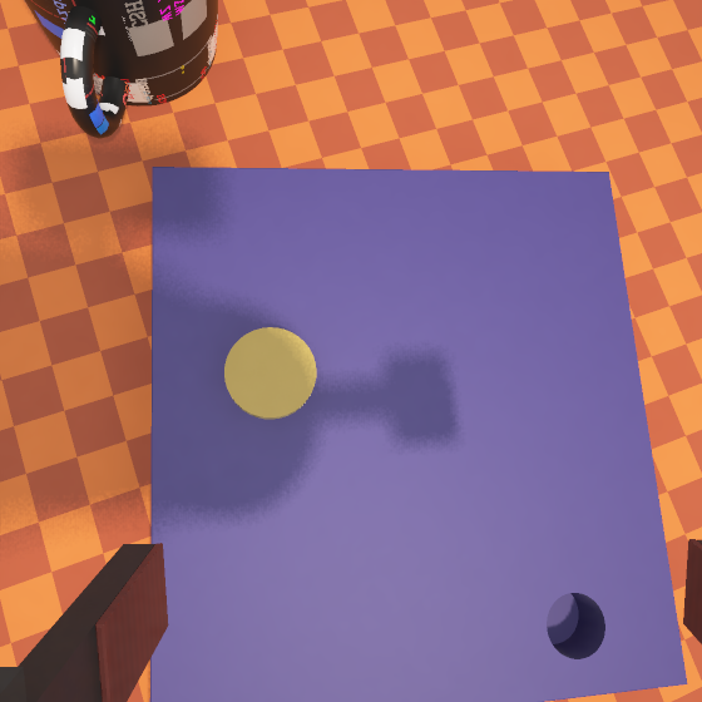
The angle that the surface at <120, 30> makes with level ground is 88°.
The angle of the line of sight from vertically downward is 14°.
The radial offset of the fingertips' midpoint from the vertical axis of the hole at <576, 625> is 0.09 m.
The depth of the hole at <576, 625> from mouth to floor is 0.02 m.
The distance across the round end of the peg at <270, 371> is 0.03 m.
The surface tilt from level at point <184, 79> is 84°.
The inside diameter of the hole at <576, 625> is 0.02 m.
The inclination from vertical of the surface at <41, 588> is 90°.
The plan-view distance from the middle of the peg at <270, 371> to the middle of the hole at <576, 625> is 0.14 m.
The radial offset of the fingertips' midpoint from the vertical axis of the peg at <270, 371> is 0.06 m.
